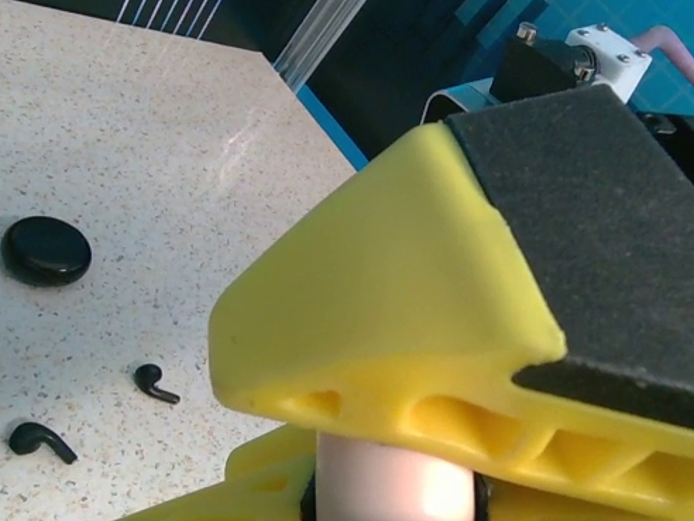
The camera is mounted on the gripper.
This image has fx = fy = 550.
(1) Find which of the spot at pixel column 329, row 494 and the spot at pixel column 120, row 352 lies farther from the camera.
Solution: The spot at pixel column 120, row 352.
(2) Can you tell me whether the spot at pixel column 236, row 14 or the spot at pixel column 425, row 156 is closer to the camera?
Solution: The spot at pixel column 425, row 156.
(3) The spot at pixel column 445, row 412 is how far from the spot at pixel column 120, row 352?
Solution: Approx. 337 millimetres.
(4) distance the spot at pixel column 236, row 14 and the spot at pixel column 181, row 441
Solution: Approx. 555 millimetres.
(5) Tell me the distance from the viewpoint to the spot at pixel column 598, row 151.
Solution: Approx. 64 millimetres.
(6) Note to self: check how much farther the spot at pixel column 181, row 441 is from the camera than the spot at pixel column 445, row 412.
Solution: Approx. 282 millimetres.
